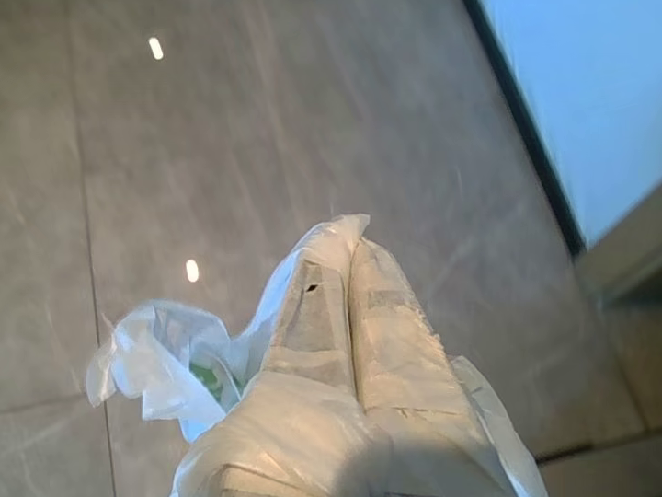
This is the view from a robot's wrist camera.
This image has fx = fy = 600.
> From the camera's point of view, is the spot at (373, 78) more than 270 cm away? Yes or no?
no
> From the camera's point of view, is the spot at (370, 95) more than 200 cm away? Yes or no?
no
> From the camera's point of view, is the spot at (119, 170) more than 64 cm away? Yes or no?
yes
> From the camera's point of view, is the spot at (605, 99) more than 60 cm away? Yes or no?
yes
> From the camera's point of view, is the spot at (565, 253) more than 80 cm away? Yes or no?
yes
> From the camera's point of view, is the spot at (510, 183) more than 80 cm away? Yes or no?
yes
